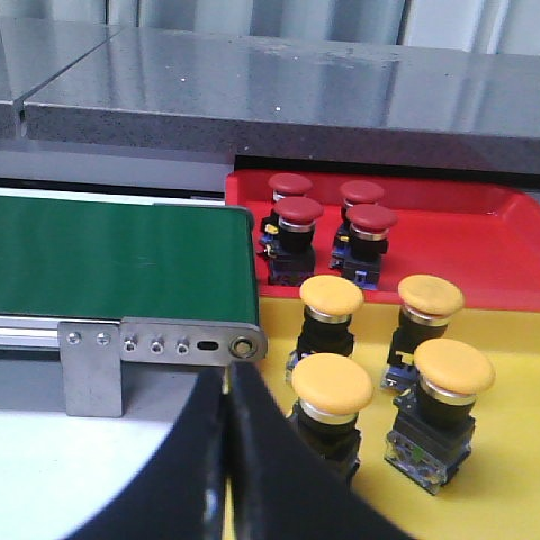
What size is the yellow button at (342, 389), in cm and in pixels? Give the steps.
Real size ≈ 3.6 cm
Opposite edges: (300, 362), (365, 404)
Apparent size = √((365 - 300)² + (404 - 362)²) = 77 px
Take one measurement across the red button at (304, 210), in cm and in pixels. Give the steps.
Real size ≈ 3.5 cm
Opposite edges: (276, 210), (322, 210)
Apparent size = 322 - 276 = 46 px
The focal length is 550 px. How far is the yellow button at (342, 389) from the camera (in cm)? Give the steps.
Distance from the camera = focal length × real size / apparent size = 550 × 3.6 / 77 = 25.7 cm
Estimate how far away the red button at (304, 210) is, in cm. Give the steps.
Distance from the camera = focal length × real size / apparent size = 550 × 3.5 / 46 = 41.8 cm
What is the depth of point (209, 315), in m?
0.309
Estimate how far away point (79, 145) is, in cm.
59.6
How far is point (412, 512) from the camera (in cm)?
28.9
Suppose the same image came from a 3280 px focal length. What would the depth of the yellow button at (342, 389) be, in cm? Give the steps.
Distance from the camera = focal length × real size / apparent size = 3280 × 3.6 / 77 = 153.4 cm
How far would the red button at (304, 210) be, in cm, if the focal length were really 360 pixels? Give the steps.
Distance from the camera = focal length × real size / apparent size = 360 × 3.5 / 46 = 27.4 cm
